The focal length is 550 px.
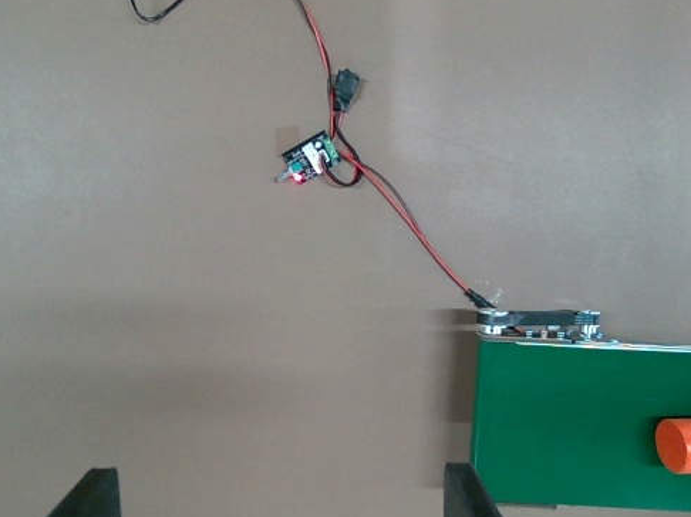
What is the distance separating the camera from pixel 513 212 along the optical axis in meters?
0.56

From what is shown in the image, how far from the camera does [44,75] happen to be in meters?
0.54

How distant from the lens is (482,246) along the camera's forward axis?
559 mm

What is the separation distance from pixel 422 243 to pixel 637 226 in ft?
0.70

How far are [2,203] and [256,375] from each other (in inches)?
12.40

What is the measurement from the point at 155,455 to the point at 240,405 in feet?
0.35

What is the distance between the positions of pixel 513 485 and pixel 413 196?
0.940ft

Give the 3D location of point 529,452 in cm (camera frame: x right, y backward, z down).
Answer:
(16.6, -50.1, 17.6)

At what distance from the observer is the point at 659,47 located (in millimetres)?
551

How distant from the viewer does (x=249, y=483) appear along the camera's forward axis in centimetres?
56.7

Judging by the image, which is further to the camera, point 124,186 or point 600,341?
point 124,186

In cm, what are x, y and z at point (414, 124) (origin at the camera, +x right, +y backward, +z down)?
(6.7, -55.1, -13.3)

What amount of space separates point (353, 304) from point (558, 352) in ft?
0.64

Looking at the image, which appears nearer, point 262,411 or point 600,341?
point 600,341

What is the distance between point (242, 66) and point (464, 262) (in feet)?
0.97

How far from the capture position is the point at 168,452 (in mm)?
564

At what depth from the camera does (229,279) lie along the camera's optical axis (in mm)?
556

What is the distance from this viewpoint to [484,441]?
0.50 meters

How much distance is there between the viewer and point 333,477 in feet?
1.87

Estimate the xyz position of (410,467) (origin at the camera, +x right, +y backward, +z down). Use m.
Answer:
(0.067, -0.570, 0.218)
